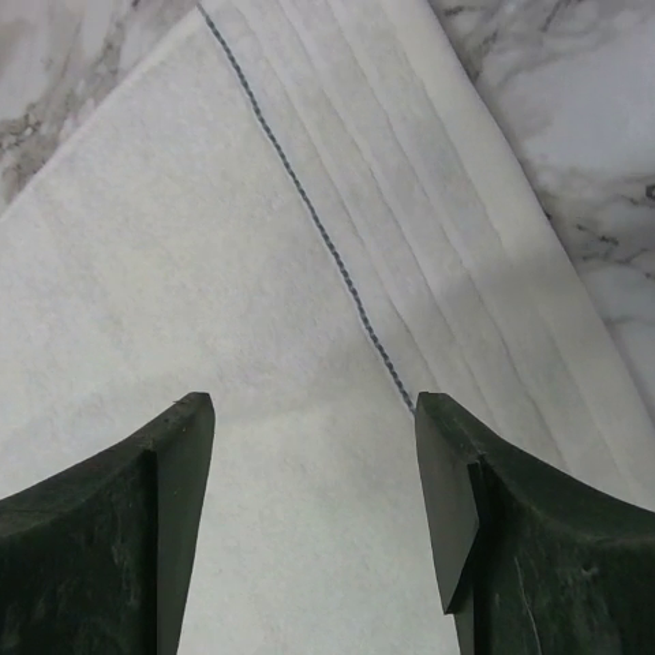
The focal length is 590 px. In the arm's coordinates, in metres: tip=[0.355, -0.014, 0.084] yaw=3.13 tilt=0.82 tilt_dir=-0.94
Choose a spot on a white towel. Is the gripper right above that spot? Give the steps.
White towel: pixel (276, 246)
Where the gripper would land: (429, 342)
Error right in the image ≈ -0.063 m
Error up in the image ≈ 0.030 m
Image right, in the arm's axes = (cos(yaw), sin(yaw)) = (cos(3.13), sin(3.13)) = (-1.000, 0.012)
Image up, in the arm's axes = (-sin(yaw), cos(yaw)) = (-0.012, -1.000)
Move = error right * image right + error up * image up = -0.063 * (-1.000, 0.012) + 0.030 * (-0.012, -1.000) = (0.063, -0.031) m
Goal = tip + move = (0.355, -0.014) + (0.063, -0.031) = (0.418, -0.045) m
Length of the move = sqrt(0.063^2 + (-0.031)^2) = 0.070 m
Lined up (within 0.02 m)? 0.070 >= 0.02, so no
